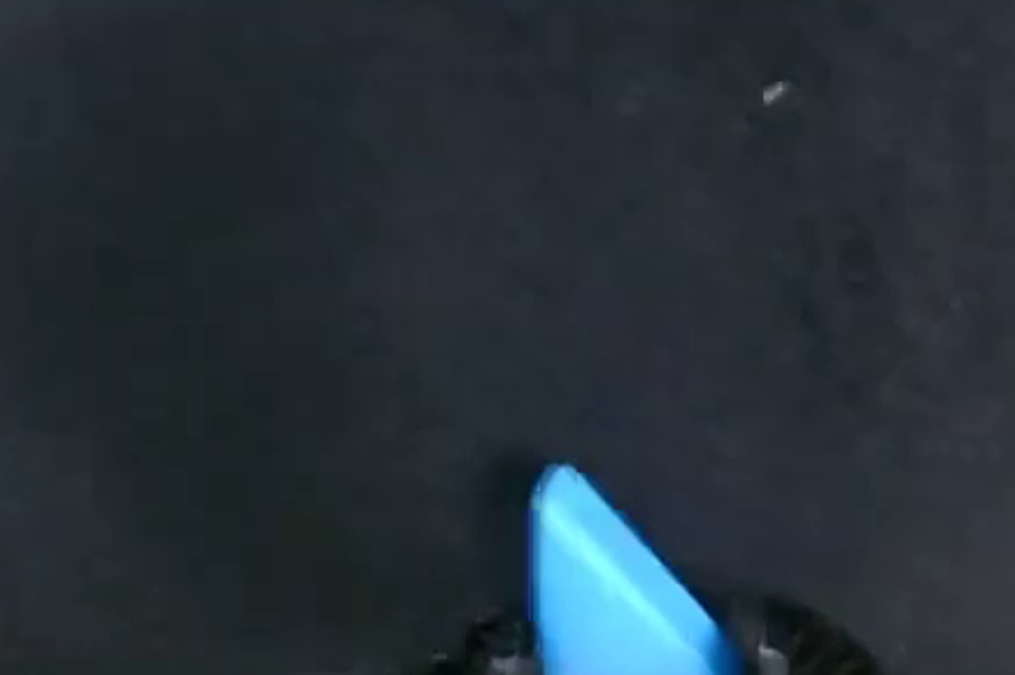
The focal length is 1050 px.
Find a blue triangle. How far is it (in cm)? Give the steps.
Pixel: (639, 662)
Edge pixels: (542, 640), (723, 638)
Apparent size = sqrt((723 - 542)^2 + (640 - 638)^2) = 181 px
Physical size ≈ 2.2 cm
Depth = focal length * physical size / apparent size = 1050 * 2.2 / 181 = 12.8 cm
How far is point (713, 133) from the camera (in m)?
0.099
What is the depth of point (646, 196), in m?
0.103
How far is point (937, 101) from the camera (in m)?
0.096
